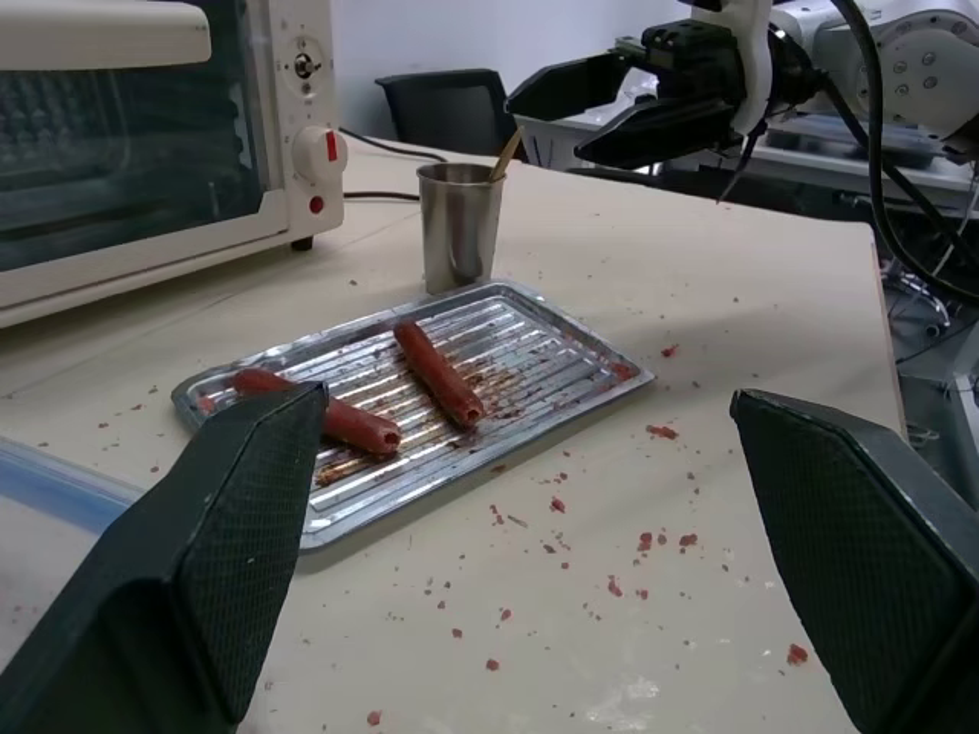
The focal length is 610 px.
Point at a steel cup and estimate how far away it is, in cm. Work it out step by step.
Position in the image: (461, 228)
Edge pixels: (460, 162), (467, 284)
Span in pixels = sqrt((467 - 460)^2 + (284 - 162)^2) = 122 px
Physical span ≈ 8.5 cm
Depth = focal length * physical span / span in pixels = 610 * 8.5 / 122 = 42.5 cm
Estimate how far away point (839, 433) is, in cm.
7.7
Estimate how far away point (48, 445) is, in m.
0.257
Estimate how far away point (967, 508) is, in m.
0.065
